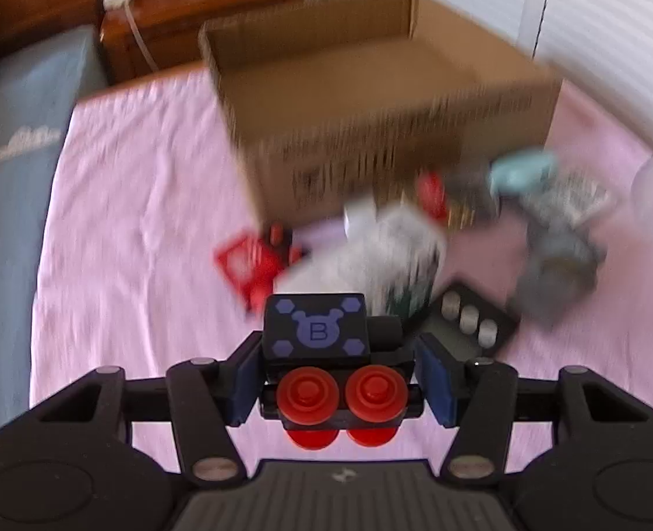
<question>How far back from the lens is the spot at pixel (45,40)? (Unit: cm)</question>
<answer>79.2</answer>
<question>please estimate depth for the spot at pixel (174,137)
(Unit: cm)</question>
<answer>36.8</answer>
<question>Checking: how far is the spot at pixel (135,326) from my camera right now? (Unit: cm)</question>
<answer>25.4</answer>
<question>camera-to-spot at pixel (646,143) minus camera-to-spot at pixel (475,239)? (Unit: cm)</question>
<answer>21.1</answer>
